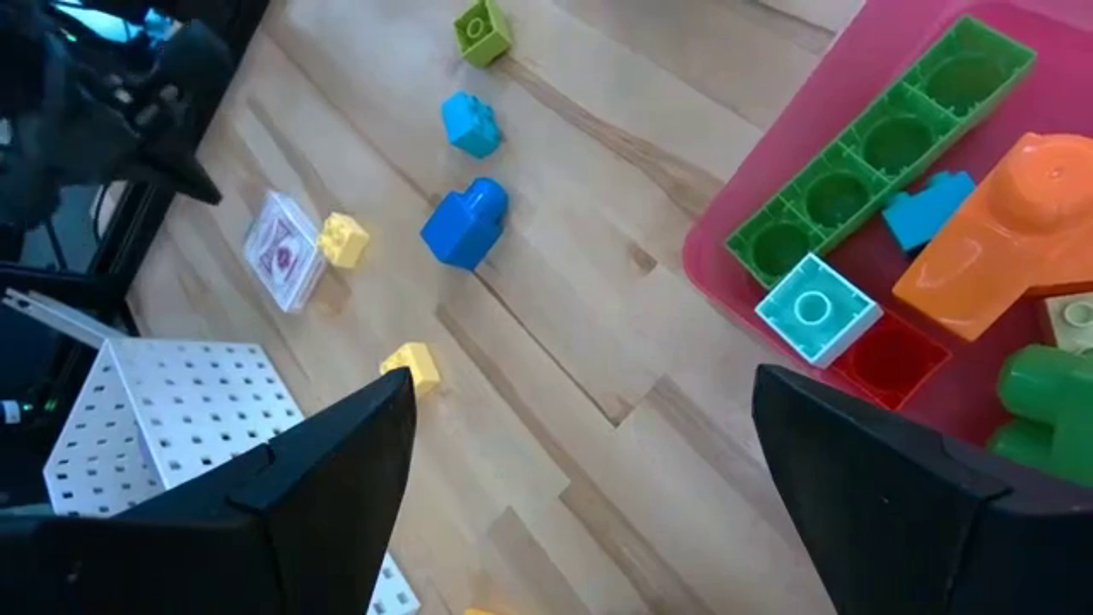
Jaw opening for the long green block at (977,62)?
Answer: Approximately 0.034 meters.
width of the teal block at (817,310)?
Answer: My estimate is 0.034 meters.
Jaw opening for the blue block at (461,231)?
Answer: I'd put it at 0.043 meters.
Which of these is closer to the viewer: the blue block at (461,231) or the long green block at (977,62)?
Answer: I'd say the long green block.
